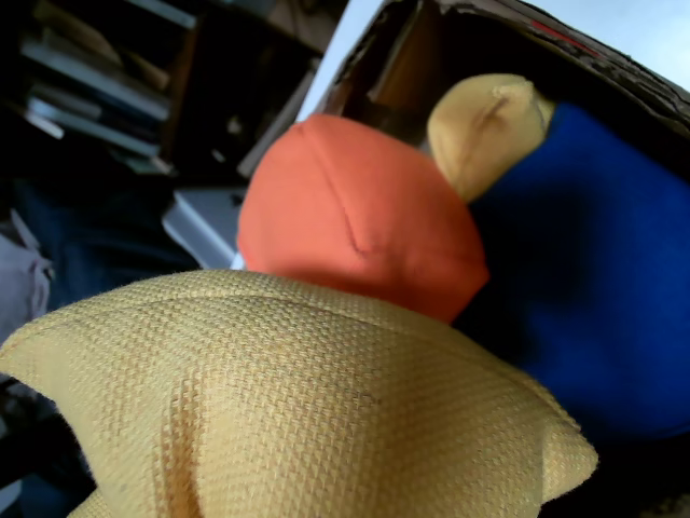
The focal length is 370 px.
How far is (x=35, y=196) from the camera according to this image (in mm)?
514

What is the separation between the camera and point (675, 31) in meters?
0.14

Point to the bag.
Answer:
(292,422)

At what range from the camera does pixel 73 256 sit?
50.0 centimetres

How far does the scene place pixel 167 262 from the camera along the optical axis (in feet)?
1.71

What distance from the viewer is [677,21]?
13.9 cm

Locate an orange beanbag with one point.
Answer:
(356, 216)

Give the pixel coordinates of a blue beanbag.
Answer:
(593, 281)
